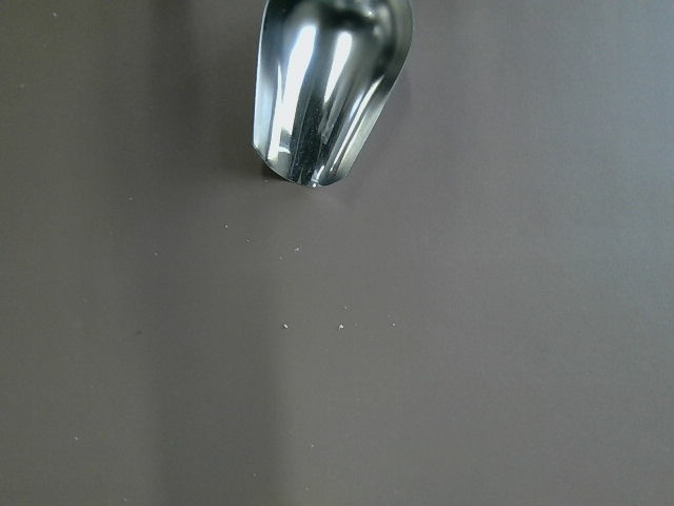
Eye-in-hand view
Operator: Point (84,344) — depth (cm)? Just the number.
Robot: 35.2
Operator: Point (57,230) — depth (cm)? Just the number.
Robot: 35.3
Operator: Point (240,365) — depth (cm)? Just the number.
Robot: 35.0
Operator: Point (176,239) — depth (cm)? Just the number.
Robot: 35.1
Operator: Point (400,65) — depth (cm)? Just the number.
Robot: 31.2
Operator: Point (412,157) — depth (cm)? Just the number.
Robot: 34.8
